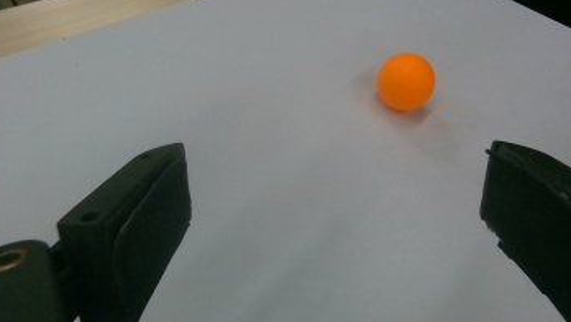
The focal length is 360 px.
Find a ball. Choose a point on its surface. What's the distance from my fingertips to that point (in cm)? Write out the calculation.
Where the fingertips would meet: pixel (330, 161), depth ≈ 11.4 cm
Ball: pixel (406, 82), depth ≈ 23.7 cm
Ahead = object depth − fingertip depth = 23.7 − 11.4 = 12.3 cm
Right of the fingertips ≈ 6.1 cm
Down from the fingertips ≈ -4.4 cm
Straight-line distance = √(ahead² + right² + down²) = √(12.3² + 6.1² + (-4.4)²) = 14.4 cm
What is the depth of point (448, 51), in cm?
31.7
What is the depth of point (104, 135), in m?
0.219
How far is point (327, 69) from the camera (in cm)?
28.2
